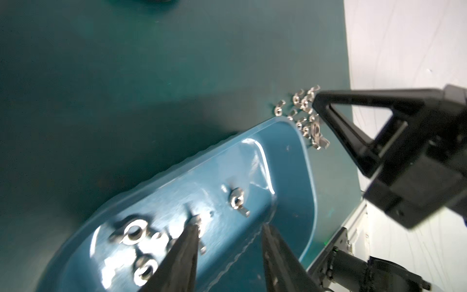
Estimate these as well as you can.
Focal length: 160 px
Question: Depth reading at the wing nut at (237, 202)?
Answer: 217 mm

Question: Is the gripper's aim off the storage box at (290, 161) by no more than 50 mm?
Answer: No

Question: Still short of the storage box at (290, 161) after the jaws advance 200 mm straight ahead?
Answer: No

